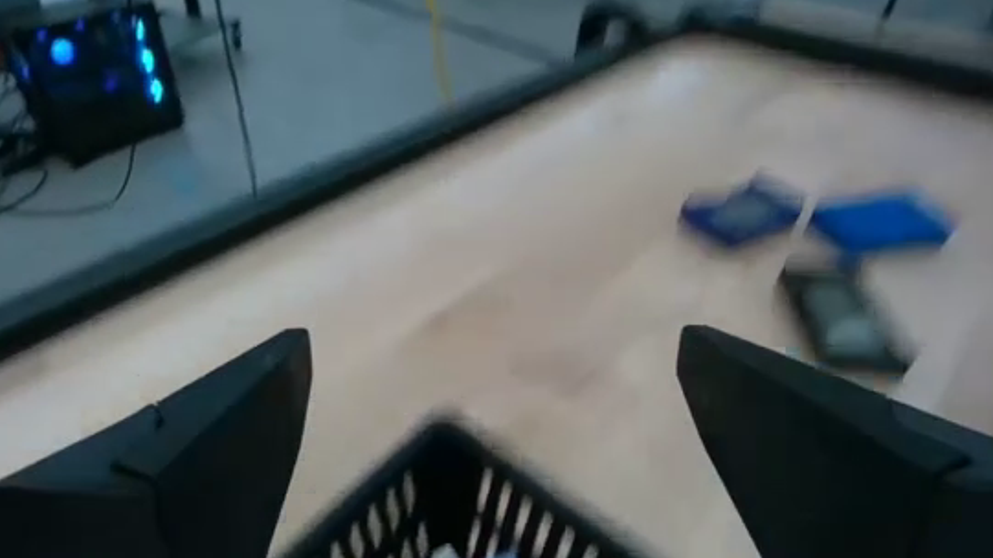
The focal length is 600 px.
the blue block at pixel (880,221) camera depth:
32.4 cm
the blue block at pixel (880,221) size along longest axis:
7.0 cm
